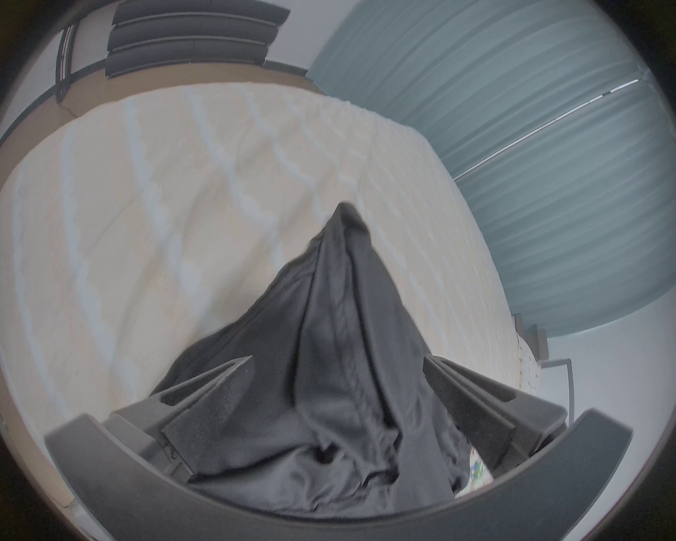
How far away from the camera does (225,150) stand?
14.9 centimetres

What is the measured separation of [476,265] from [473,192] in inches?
34.63

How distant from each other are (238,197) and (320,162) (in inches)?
5.28

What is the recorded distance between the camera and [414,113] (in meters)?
1.009

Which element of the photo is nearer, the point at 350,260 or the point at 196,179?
the point at 196,179

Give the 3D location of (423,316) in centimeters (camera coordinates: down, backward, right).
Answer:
(7.0, -25.4, 13.0)

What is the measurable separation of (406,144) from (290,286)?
66.6 cm

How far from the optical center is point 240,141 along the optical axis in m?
0.162

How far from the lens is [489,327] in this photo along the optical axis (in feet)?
1.582

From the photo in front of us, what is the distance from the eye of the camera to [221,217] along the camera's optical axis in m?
0.133

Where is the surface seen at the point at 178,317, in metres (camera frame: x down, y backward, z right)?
(0.031, -0.095, -0.105)

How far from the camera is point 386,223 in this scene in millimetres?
269

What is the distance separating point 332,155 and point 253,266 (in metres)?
0.213

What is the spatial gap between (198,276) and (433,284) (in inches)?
12.99

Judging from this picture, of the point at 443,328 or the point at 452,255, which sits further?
the point at 452,255

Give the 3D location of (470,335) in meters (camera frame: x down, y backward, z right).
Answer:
(0.152, -0.357, 0.313)

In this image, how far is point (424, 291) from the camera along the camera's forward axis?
10.78 inches

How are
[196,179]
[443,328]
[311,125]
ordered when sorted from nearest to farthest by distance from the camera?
[196,179]
[311,125]
[443,328]

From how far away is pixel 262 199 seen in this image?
6.30 inches

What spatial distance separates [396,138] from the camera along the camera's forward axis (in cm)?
49.2

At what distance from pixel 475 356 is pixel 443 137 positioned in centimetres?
137.5

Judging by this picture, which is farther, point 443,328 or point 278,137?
point 443,328

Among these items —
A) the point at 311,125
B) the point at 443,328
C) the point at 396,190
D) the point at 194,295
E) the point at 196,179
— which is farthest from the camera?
the point at 396,190
